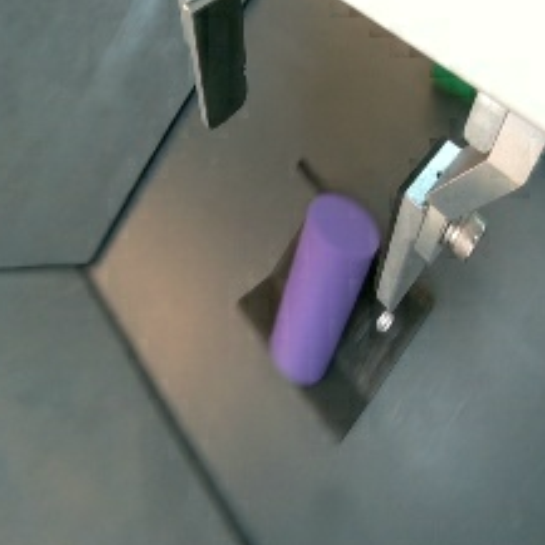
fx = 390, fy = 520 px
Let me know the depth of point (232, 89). 15.5 centimetres
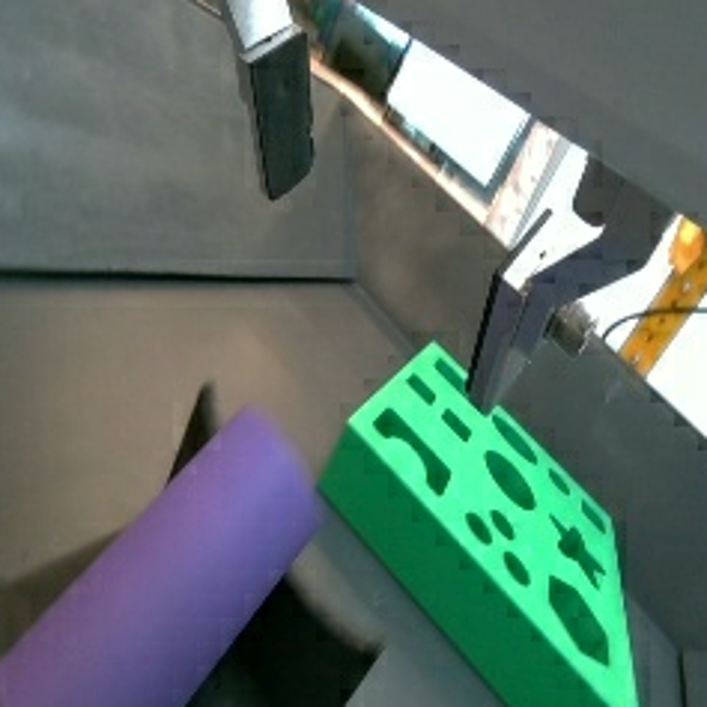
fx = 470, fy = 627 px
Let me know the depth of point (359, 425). 32.5 centimetres
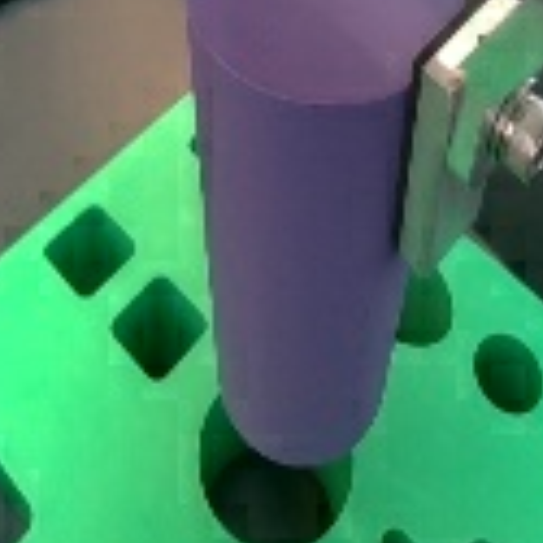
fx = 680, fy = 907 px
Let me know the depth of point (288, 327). 14.1 centimetres
